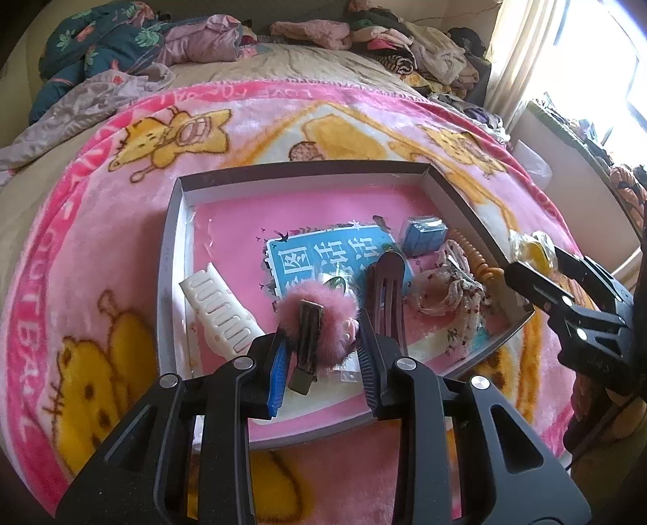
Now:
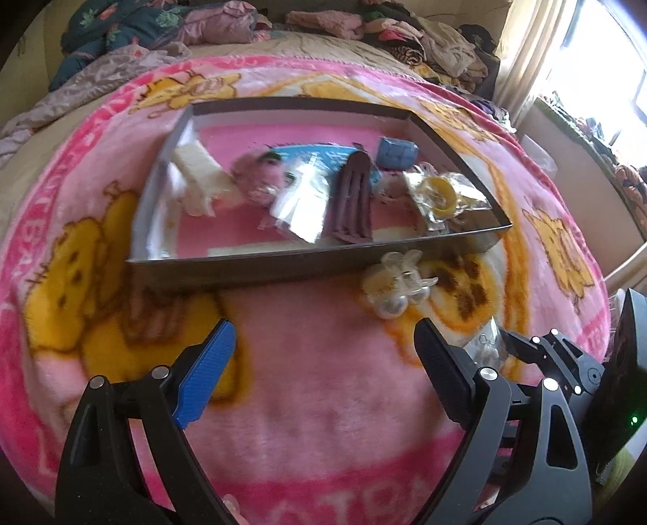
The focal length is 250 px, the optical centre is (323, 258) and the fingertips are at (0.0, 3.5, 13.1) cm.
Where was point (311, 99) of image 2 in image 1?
[322, 160]
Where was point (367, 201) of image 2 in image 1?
[401, 314]
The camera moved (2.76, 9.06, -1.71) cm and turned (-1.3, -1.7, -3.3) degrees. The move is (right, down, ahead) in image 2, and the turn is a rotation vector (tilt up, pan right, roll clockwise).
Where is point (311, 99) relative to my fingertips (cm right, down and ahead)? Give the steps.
In image 1: (322, 160)
Lens distortion: too large to triangulate
Estimated depth ≈ 26.3 cm
Right of the camera ≈ -1.4 cm
Down from the camera ≈ -19.6 cm
Offset = (right, down, depth) − fingertips = (-1.4, -19.6, 26.3) − (0.0, 3.5, 13.1) = (-1.4, -23.1, 13.2) cm
Is that point where the fingertips would close? no
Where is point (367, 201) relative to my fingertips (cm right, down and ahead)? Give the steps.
In image 1: (401, 314)
Lens distortion: small
With the camera's turn undone = (401, 314) rotated by (1.3, 1.7, 3.3) degrees = (406, 313)
Parallax in y = 313 − 201 = 112 px
Pixels from centre = 313 − 258 = 55 px
Depth = (focal length × move down − pixels from centre × move ahead) ÷ parallax = (250 × 9.06 − 55 × (-1.71)) ÷ 112 = (2265 − (-94.05)) ÷ 112 = 2359.05 ÷ 112 = 21.1 cm
Right of the camera ≈ 3.8 cm
Down from the camera ≈ -4.9 cm
Offset = (right, down, depth) − fingertips = (3.8, -4.9, 21.1) − (0.0, 3.5, 13.1) = (3.8, -8.4, 8.0) cm
Is that point where the fingertips would close? no
